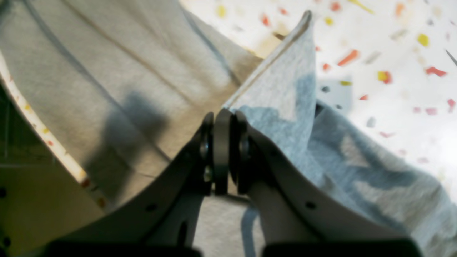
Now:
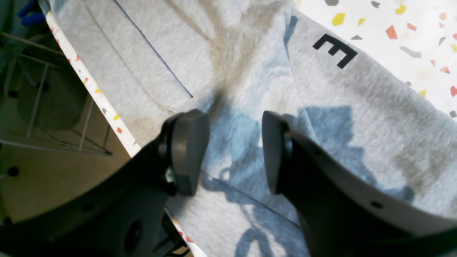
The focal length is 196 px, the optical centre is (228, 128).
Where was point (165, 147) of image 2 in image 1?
on the gripper
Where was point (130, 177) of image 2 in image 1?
on the gripper
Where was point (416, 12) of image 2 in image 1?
out of view
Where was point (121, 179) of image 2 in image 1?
on the gripper
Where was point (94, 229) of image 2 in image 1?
on the gripper
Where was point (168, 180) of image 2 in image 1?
on the gripper
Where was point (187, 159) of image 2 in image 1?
on the gripper
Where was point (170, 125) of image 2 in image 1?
on the gripper
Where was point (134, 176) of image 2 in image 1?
on the gripper
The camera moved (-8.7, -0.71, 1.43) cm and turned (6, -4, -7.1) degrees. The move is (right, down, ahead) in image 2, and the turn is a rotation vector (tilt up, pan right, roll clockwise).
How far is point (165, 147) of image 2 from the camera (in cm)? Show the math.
In image 1: it moves with the camera, so can't triangulate
Depth by eye ≈ 8.2 cm
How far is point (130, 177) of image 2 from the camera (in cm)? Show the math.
In image 1: it moves with the camera, so can't triangulate
Depth by eye ≈ 6.8 cm
